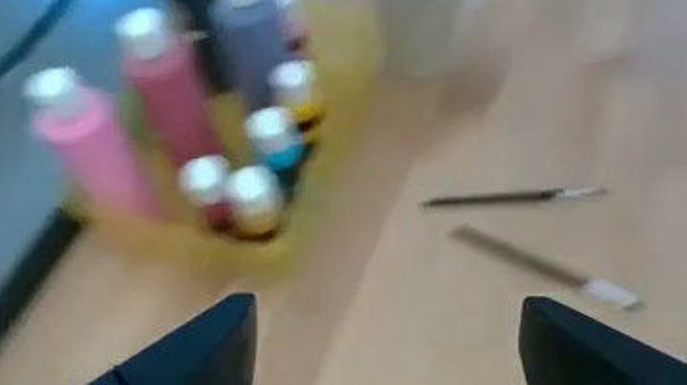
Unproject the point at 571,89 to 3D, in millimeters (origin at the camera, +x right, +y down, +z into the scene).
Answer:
(204, -91, 567)

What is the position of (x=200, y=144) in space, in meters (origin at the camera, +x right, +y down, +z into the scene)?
(-0.112, -0.038, 0.489)

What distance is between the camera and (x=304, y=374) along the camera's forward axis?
1.433 feet

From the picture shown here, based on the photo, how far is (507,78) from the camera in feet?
1.915

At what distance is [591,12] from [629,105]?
12.3cm

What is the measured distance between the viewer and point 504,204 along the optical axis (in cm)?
50.5

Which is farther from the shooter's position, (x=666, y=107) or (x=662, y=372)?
(x=666, y=107)

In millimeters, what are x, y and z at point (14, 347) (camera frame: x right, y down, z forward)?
(-251, 118, 465)

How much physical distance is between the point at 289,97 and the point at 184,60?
8.0 centimetres

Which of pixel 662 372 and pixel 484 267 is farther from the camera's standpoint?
pixel 484 267

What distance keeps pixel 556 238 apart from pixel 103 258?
360 millimetres

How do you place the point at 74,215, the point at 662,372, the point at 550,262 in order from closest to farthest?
the point at 662,372 < the point at 550,262 < the point at 74,215

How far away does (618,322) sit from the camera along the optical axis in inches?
17.32

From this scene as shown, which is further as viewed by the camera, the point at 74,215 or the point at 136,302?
the point at 74,215

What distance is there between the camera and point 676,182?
502 mm

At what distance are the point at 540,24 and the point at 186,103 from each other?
0.363m

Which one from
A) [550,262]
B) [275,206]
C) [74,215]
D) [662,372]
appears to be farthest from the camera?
[74,215]

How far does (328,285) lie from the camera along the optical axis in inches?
18.71

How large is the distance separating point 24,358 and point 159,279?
114 mm

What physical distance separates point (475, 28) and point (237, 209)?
0.337 m

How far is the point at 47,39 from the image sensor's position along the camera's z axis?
6.526 feet

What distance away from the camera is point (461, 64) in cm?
59.9

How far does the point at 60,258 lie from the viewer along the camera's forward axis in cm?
50.8
